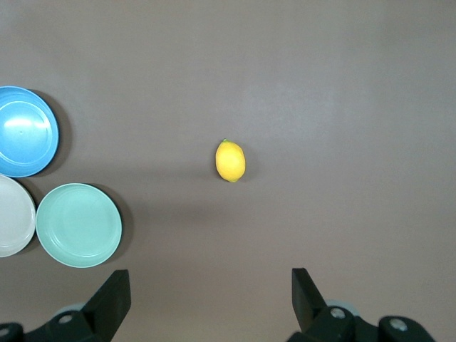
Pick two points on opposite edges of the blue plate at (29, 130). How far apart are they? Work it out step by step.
Real span ≈ 18.6 cm
Edge pixels: (29, 90), (29, 175)
Apparent span = 175 − 90 = 85 px
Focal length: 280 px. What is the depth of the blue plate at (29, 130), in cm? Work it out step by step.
Distance from the camera = focal length × real span / apparent span = 280 × 18.6 / 85 = 61.3 cm
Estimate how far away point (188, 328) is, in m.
0.669
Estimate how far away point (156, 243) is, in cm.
64.5
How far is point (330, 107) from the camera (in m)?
0.591
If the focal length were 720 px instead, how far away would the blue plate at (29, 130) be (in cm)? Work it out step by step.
Distance from the camera = focal length × real span / apparent span = 720 × 18.6 / 85 = 157.6 cm
